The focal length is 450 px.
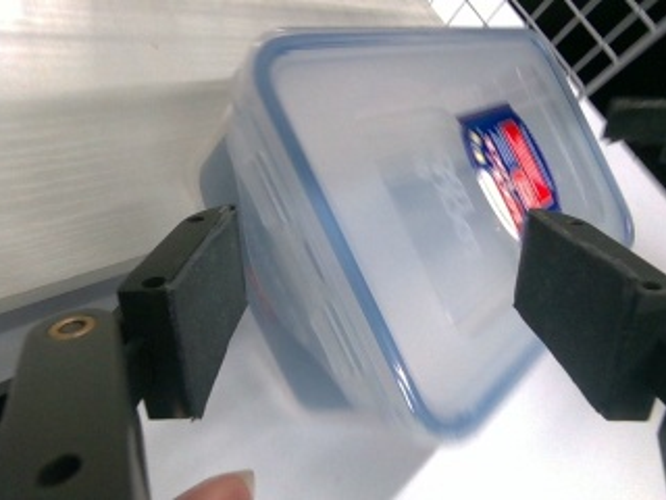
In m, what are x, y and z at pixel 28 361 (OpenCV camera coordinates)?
(-0.043, 0.016, 0.065)

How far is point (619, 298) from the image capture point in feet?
0.248

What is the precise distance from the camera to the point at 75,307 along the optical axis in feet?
0.488

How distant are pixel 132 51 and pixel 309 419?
0.166 meters

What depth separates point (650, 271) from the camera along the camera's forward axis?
7.5cm

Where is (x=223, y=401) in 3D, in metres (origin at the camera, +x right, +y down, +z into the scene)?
(-0.037, 0.052, 0.156)

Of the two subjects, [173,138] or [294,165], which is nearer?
[294,165]

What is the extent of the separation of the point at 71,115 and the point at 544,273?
0.164 m

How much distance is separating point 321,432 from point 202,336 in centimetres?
9.9

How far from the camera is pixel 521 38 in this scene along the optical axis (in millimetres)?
221

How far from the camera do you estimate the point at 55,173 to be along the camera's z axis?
152 mm

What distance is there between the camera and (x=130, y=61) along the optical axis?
189 millimetres

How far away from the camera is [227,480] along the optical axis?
14.3 centimetres

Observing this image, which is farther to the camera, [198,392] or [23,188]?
[23,188]

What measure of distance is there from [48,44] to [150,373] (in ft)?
0.516

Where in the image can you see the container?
(400, 188)

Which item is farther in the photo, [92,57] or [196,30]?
[196,30]

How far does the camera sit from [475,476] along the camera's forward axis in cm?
19.1
